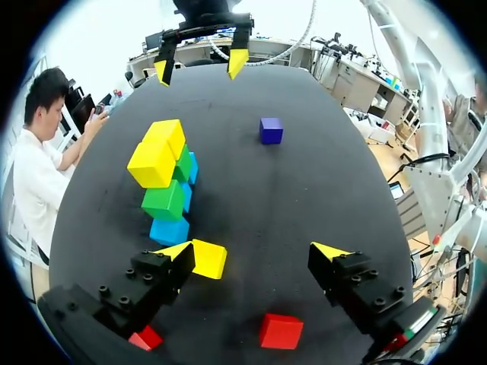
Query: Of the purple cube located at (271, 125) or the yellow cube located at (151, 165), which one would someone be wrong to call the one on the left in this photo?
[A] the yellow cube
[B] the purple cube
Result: B
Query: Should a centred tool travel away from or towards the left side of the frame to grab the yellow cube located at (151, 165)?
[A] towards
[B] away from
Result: A
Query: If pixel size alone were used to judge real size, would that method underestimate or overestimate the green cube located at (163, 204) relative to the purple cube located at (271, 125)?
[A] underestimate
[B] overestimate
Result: B
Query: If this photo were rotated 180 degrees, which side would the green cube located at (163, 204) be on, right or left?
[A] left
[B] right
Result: B
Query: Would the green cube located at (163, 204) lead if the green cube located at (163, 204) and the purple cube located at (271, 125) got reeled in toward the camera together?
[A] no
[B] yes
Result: B
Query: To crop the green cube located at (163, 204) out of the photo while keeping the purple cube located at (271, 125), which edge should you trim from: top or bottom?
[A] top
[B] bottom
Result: B
